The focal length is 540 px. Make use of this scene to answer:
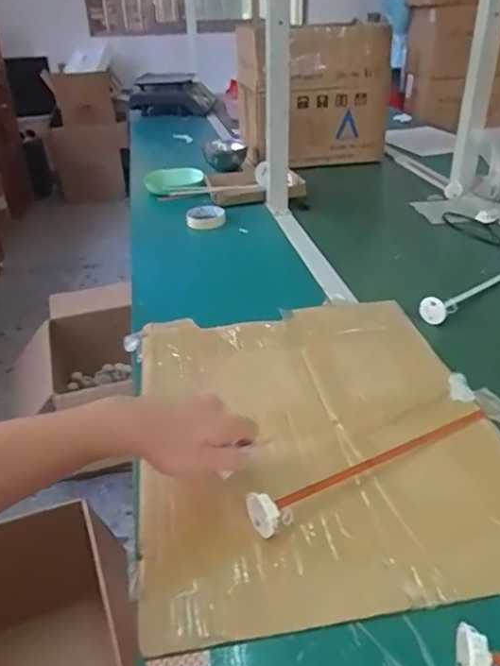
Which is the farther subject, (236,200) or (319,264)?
(236,200)

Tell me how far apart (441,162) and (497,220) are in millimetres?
532

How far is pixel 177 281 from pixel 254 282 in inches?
6.38

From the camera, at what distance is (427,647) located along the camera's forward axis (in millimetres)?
384

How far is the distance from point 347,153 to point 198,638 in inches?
56.48

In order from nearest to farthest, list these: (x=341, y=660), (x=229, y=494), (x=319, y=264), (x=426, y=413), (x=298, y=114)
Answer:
(x=341, y=660) < (x=229, y=494) < (x=426, y=413) < (x=319, y=264) < (x=298, y=114)

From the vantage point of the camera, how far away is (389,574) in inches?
17.13

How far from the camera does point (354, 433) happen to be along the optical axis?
58.2 centimetres

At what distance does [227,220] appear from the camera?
3.739 feet

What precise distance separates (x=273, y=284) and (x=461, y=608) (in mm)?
785

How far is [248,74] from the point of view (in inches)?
60.95

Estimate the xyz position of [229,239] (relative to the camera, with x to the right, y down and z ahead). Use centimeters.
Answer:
(-4.4, -19.6, 112.6)

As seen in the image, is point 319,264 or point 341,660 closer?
point 341,660

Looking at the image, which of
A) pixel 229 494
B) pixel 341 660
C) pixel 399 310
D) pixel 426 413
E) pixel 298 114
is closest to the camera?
pixel 341 660

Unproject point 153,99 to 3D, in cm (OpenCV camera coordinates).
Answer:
(-44.1, -106.8, 246.1)

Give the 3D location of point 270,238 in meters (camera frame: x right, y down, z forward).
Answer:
(0.043, -0.198, 1.130)

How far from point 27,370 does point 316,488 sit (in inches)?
60.76

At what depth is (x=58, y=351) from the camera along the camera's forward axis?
6.083 feet

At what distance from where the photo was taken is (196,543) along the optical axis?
472mm

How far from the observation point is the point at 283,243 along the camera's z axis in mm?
1126

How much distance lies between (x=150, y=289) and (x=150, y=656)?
815mm

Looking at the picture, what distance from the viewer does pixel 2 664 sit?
3.558ft

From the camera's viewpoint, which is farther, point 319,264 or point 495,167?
point 495,167
